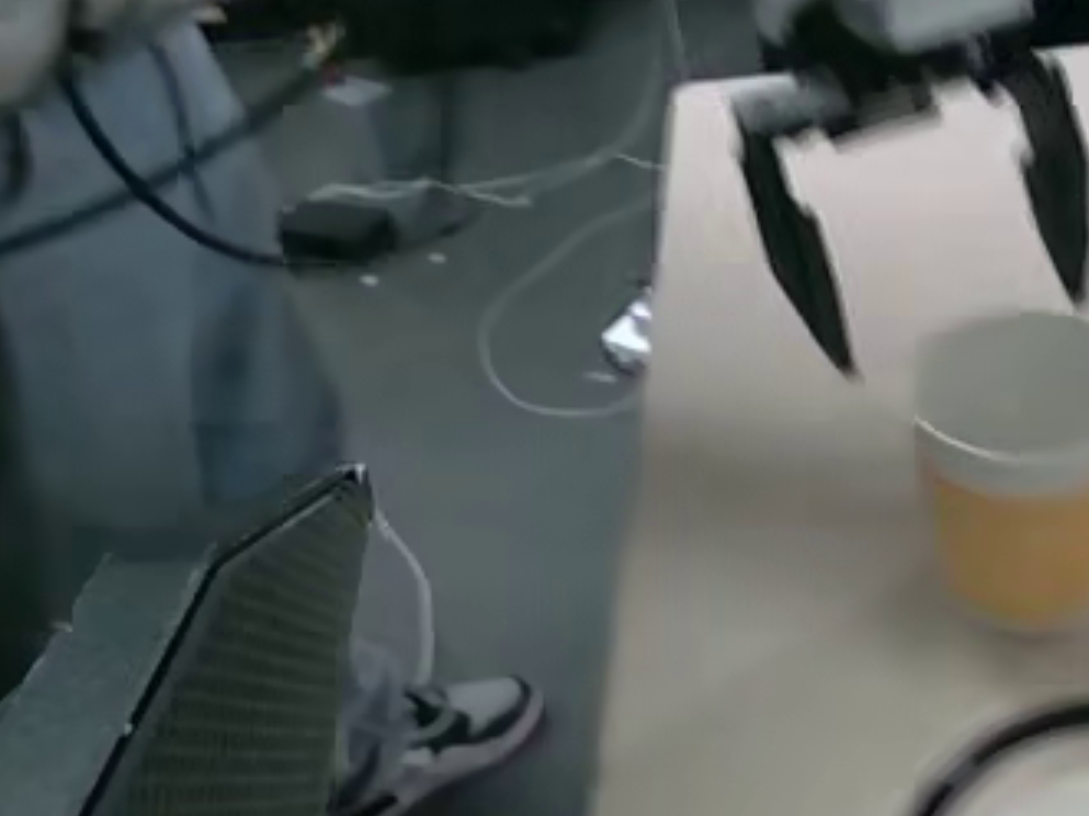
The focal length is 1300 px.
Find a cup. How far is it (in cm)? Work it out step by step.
Pixel: (1028, 399)
Edges: (1028, 314), (1028, 630)
Size in pixels = 630 - 314 = 316 px
True size: about 9.9 cm
Depth = focal length * true size / size in pixels = 1300 * 9.9 / 316 = 40.7 cm
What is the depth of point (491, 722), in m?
1.232
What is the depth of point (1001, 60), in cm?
40.0
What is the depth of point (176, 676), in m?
0.069
